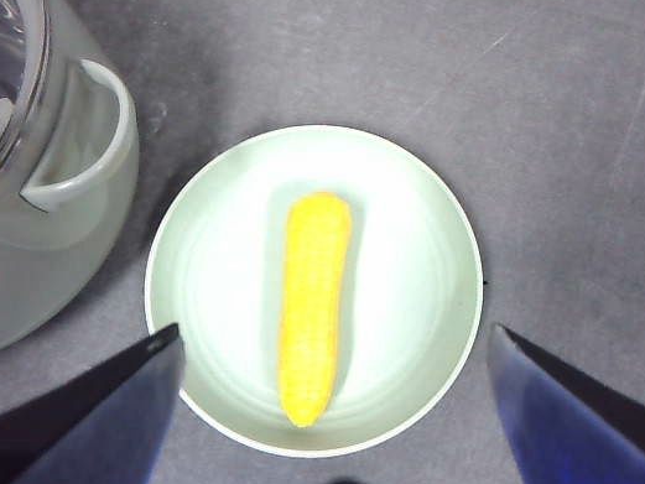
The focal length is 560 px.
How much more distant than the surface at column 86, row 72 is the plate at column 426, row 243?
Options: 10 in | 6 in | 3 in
3 in
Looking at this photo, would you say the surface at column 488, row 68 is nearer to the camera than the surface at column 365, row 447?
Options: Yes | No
No
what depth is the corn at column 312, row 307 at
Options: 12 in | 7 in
12 in
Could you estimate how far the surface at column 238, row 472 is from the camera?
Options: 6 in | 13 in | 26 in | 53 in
13 in
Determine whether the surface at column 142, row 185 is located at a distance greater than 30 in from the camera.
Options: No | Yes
No
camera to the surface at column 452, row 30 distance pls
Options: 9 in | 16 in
16 in
